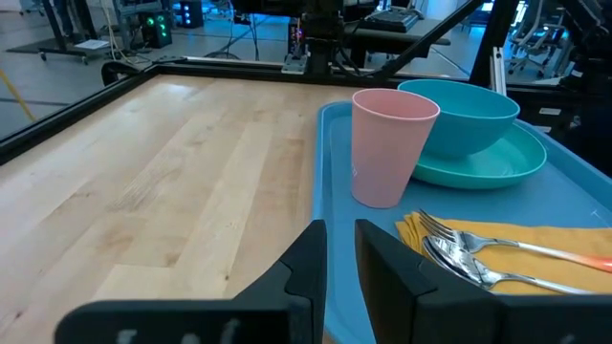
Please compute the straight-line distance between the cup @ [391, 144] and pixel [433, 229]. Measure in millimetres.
The distance is about 89 millimetres.

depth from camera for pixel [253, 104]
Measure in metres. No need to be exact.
The camera is 0.59 metres from pixel [253, 104].

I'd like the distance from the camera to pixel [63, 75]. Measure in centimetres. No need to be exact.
Approximately 305 centimetres.

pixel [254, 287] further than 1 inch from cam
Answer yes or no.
Yes

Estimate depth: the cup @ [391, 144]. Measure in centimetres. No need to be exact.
Estimated at 29 centimetres.

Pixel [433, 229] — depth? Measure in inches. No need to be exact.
Approximately 11 inches.

